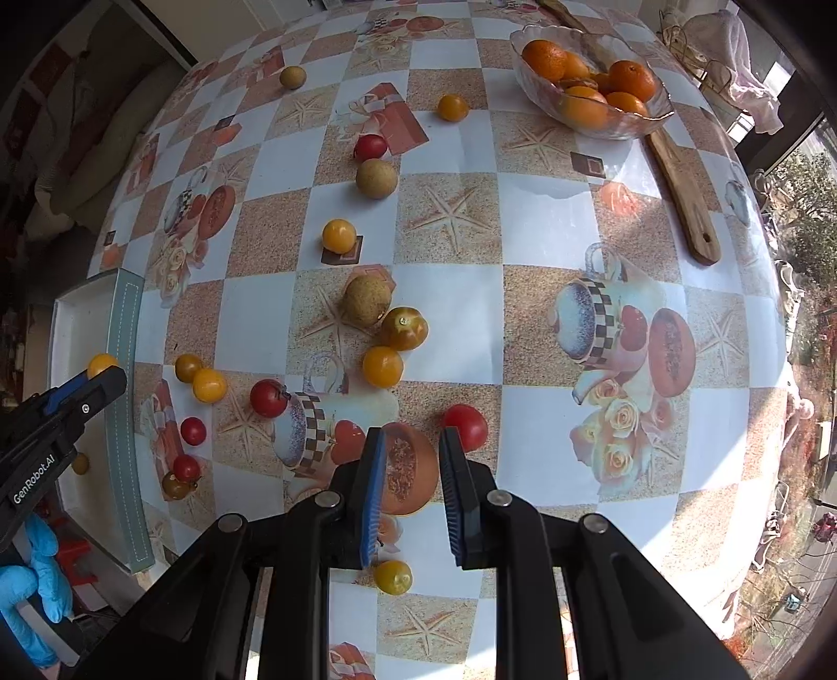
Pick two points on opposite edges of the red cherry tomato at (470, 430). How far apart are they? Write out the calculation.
True span ~ 2.4 cm
Edges: (451, 407), (483, 445)
Apparent span = sqrt((483 - 451)**2 + (445 - 407)**2) = 50 px
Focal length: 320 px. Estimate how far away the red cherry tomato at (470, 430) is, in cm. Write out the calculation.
Depth = focal length * true span / apparent span = 320 * 2.4 / 50 = 15.4 cm
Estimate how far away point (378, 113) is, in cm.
19.8
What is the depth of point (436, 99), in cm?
19.2
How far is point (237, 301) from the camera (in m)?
0.200
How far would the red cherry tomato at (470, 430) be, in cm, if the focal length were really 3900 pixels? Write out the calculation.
Depth = focal length * true span / apparent span = 3900 * 2.4 / 50 = 187.2 cm
